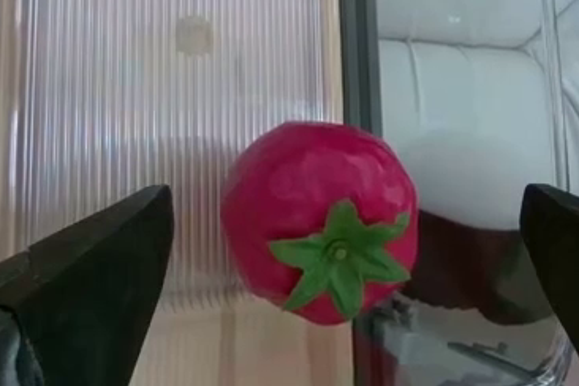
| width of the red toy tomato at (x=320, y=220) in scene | 5.8 cm. |
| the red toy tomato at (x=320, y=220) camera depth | 14.3 cm. |
